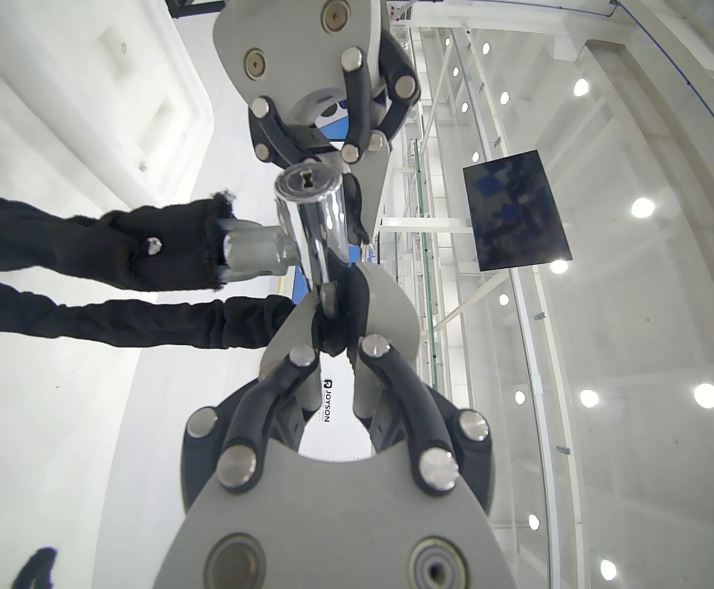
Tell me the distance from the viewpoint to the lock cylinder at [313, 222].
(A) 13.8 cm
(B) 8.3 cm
B
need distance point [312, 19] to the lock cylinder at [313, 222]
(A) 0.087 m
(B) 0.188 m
A
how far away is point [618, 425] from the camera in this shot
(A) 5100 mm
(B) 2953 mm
B
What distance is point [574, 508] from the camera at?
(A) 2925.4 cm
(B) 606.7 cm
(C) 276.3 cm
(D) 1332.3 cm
C
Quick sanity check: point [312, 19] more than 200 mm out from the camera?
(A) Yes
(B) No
B
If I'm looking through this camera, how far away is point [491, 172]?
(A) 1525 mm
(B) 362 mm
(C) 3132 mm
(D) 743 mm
C
